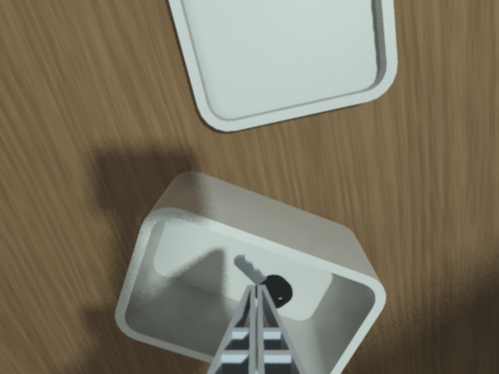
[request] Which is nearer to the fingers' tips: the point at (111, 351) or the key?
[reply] key
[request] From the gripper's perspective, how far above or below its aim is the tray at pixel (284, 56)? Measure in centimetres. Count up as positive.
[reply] 8.4
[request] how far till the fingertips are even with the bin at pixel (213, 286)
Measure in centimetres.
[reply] 9.0
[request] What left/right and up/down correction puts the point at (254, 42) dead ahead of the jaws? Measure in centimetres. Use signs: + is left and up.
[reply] (0.1, 9.1)
